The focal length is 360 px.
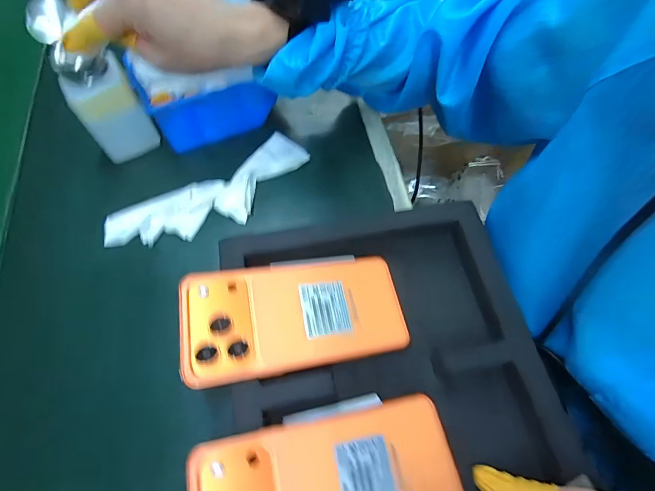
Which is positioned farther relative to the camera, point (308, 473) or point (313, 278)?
point (313, 278)

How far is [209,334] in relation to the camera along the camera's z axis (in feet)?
0.814

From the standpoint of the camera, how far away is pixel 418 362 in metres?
0.270

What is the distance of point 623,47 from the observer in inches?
7.64

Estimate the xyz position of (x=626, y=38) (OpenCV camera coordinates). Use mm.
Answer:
(160, -111, 193)

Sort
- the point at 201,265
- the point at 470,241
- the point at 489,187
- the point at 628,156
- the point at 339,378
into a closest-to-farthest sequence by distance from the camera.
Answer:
the point at 628,156 < the point at 339,378 < the point at 470,241 < the point at 201,265 < the point at 489,187

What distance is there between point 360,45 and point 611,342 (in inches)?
11.35

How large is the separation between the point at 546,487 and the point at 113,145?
0.439m

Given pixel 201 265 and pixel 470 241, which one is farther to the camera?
pixel 201 265

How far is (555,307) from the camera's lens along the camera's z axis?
283 millimetres

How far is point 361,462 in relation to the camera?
0.230m

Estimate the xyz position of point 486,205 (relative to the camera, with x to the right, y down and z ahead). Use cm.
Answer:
(38.6, -9.8, 87.5)

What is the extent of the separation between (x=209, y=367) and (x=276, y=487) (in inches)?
3.27

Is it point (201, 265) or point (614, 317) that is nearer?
point (614, 317)

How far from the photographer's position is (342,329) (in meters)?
0.268

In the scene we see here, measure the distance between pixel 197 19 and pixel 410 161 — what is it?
0.617 meters

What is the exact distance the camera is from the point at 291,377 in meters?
0.251

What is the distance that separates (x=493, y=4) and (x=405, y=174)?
0.607 m

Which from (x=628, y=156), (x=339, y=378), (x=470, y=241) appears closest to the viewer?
(x=628, y=156)

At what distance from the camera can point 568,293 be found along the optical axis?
0.273 metres

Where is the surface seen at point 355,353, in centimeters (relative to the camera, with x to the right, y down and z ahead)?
(2.1, 7.8, 26.3)

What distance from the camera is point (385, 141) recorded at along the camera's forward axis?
38.5cm

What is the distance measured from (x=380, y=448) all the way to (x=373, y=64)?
0.312m
